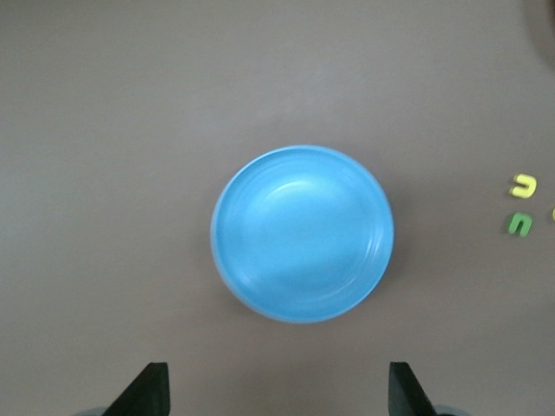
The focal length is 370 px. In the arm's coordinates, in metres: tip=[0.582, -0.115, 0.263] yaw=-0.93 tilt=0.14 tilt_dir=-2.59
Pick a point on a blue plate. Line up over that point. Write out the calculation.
Blue plate: pixel (303, 234)
Spot straight below the gripper: (297, 231)
Offset right in the image: about 0.006 m
Offset up in the image: about -0.003 m
Image right, in the arm's axes = (cos(yaw), sin(yaw)) = (cos(-0.93), sin(-0.93)) = (0.598, -0.802)
Image up, in the arm's axes = (-sin(yaw), cos(yaw)) = (0.802, 0.598)
Move = offset right * image right + offset up * image up = 0.006 * (0.598, -0.802) + (-0.003) * (0.802, 0.598) = (0.001, -0.007) m
Goal = tip + move = (0.582, -0.115) + (0.001, -0.007) = (0.583, -0.122) m
Length of the move = sqrt(0.001^2 + (-0.007)^2) = 0.007 m
Lined up to begin with (within 0.02 m)? 0.007 < 0.02, so yes
